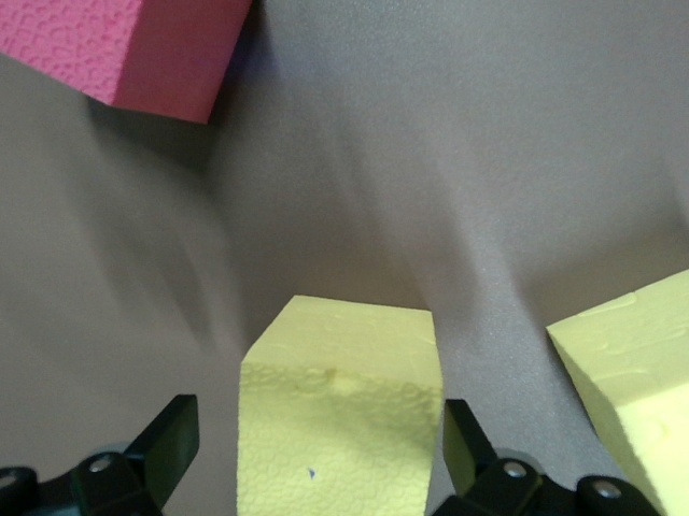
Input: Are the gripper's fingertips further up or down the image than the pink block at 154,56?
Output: down
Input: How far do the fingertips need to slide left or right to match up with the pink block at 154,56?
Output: 4.6 cm left
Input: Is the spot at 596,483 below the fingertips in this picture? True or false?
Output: true
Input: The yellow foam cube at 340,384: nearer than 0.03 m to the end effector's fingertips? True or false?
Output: false
